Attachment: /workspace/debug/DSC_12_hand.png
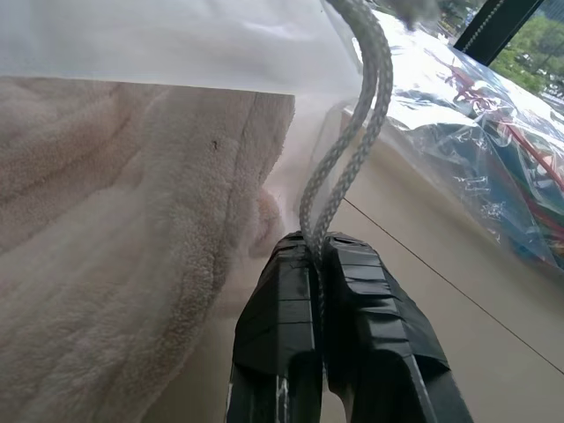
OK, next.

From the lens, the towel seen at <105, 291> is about 2.8 inches away.
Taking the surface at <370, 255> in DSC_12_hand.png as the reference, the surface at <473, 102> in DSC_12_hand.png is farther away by 9.7 inches.
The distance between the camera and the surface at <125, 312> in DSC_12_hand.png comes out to 2.6 inches.
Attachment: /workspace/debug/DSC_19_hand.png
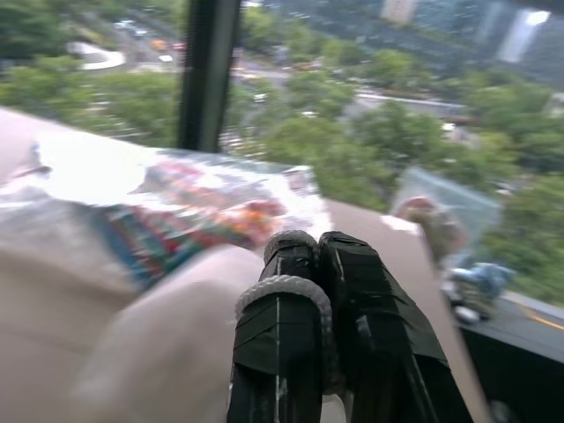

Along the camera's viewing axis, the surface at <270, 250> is 3.3 inches out.
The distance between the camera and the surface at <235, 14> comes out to 35.1 inches.
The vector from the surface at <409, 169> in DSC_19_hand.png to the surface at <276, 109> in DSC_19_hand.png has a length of 17.3 inches.
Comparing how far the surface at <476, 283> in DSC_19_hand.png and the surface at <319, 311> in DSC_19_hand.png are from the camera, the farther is the surface at <476, 283> in DSC_19_hand.png.
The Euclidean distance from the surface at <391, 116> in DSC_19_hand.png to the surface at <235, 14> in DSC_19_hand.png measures 20.1 inches.
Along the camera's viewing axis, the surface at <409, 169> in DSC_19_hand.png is 41.1 inches out.
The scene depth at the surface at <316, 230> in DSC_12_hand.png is 3.0 inches.
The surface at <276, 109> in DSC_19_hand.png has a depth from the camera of 40.8 inches.
